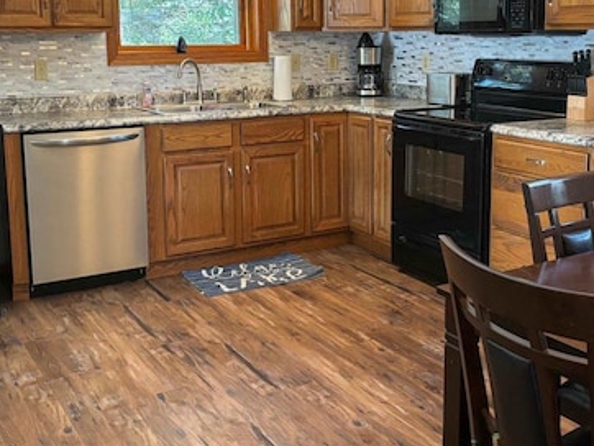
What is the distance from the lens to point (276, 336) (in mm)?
3508

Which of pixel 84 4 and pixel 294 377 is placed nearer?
pixel 294 377

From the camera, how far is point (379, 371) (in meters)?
3.13

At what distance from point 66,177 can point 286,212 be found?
1294 millimetres

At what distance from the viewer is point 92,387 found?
3080mm

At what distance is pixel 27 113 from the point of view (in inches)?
169

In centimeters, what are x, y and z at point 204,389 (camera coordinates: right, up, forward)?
(-34, -62, 304)

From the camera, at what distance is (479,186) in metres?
3.71

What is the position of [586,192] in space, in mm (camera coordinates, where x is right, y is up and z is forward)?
(791, 82, 2106)

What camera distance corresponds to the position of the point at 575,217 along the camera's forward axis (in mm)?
3390

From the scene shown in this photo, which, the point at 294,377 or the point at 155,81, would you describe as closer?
the point at 294,377

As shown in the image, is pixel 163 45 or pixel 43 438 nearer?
pixel 43 438

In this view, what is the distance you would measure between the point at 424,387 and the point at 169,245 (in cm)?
187

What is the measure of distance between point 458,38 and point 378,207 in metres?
1.15

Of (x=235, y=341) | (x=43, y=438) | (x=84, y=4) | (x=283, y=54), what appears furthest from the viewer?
(x=283, y=54)

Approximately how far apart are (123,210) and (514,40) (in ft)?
7.54

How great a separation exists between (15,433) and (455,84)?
2.98 m

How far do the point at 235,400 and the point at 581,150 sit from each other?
172cm

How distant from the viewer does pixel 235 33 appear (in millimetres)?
4987

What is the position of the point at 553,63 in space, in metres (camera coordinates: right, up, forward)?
(1.34, 0.83, 3.96)

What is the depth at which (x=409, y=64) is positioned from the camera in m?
5.11

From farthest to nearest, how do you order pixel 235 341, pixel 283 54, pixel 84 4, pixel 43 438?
pixel 283 54
pixel 84 4
pixel 235 341
pixel 43 438

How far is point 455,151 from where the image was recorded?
12.6 feet
